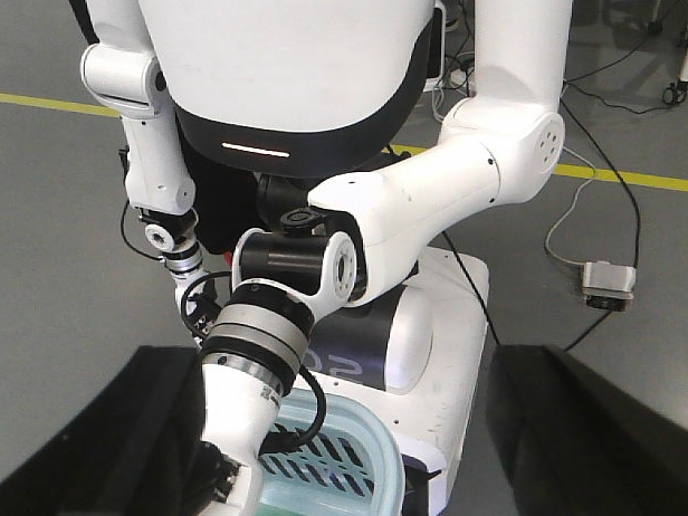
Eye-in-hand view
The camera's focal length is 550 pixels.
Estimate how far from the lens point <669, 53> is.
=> Its depth is about 7.3 ft.
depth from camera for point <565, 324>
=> Somewhere near 4.6 ft.
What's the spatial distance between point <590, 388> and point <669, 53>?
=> That's roughly 8.7 ft.
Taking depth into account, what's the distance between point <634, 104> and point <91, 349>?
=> Around 6.5 ft.
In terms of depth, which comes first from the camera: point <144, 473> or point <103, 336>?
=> Point <144, 473> is the nearer one.
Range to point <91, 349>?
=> The depth is 4.8 ft.
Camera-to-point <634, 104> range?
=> Depth: 6.6 ft.
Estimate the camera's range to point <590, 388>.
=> About 0.3 ft.
